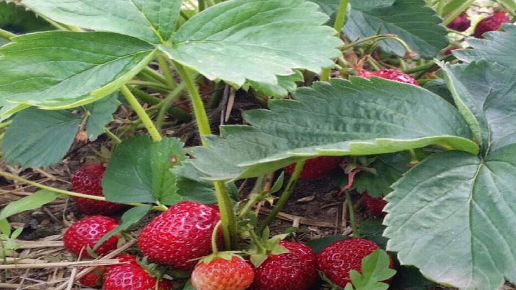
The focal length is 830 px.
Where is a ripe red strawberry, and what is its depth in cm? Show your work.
Position in the image: (180, 235)
Edges: (142, 252), (220, 216)
Apparent span = √((220 - 142)² + (252 - 216)²) = 86 px
True span ≈ 3.7 cm
Depth = focal length · true span / apparent span = 830 · 3.7 / 86 = 35.7 cm
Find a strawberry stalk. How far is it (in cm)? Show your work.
Position in the image: (204, 133)
Edges: (183, 65), (234, 243)
Apparent span = √((234 - 183)² + (243 - 65)²) = 185 px
True span ≈ 7.5 cm
Depth = focal length · true span / apparent span = 830 · 7.5 / 185 = 33.6 cm
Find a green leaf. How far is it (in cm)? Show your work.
Position in the image: (333, 127)
Edges: (192, 150), (453, 109)
Apparent span = √((453 - 192)² + (150 - 109)²) = 264 px
True span ≈ 10.1 cm
Depth = focal length · true span / apparent span = 830 · 10.1 / 264 = 31.8 cm
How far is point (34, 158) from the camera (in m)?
0.443
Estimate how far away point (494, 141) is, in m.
0.324
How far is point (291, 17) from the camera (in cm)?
31.4
